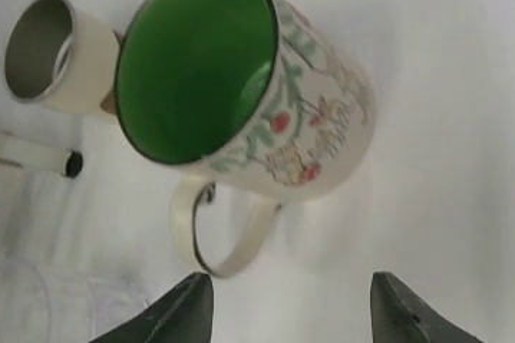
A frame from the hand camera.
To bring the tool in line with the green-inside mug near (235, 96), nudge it left.
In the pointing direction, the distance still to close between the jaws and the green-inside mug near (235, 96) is 20.4 centimeters.
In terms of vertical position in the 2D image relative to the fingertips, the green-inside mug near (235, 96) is further up.
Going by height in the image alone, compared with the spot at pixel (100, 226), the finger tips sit lower.
